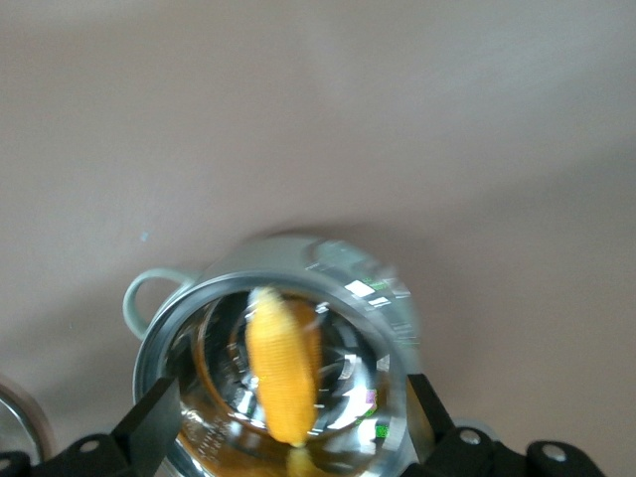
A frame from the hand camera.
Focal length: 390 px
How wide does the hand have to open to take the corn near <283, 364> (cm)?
4.7 centimeters

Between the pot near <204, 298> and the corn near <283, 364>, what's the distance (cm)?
8.7 centimeters

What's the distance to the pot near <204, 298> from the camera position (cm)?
30.1 centimeters

